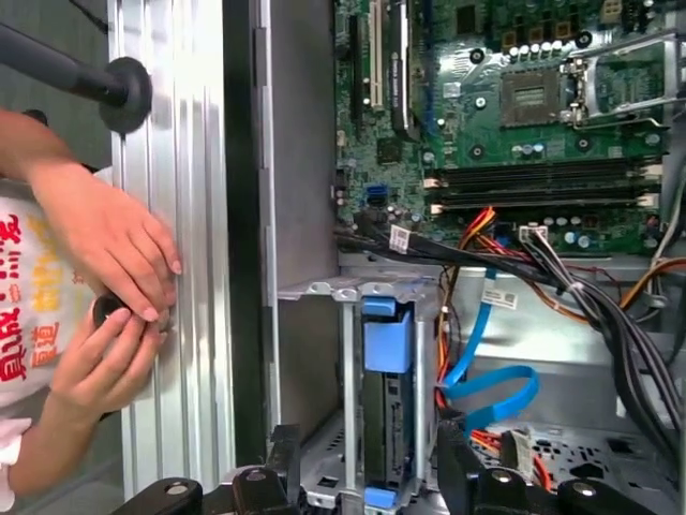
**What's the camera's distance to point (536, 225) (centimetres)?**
30.7

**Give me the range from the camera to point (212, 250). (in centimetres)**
45.4

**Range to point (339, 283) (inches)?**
10.2

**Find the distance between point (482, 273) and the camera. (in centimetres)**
35.6

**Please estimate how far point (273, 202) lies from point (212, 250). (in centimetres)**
24.2

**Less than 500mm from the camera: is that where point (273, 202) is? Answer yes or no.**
Yes

